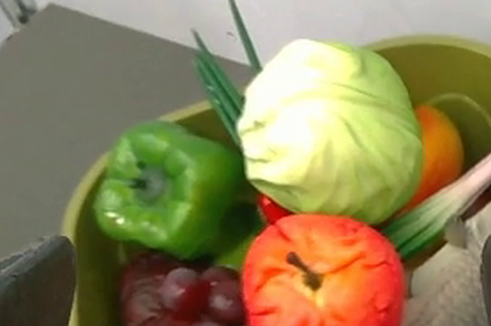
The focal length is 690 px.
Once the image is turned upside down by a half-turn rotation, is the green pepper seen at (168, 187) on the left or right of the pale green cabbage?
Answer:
right
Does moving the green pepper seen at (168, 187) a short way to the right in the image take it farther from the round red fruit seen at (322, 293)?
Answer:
no
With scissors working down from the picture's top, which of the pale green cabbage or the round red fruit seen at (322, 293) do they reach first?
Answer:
the pale green cabbage
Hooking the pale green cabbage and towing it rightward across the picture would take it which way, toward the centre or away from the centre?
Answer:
away from the centre
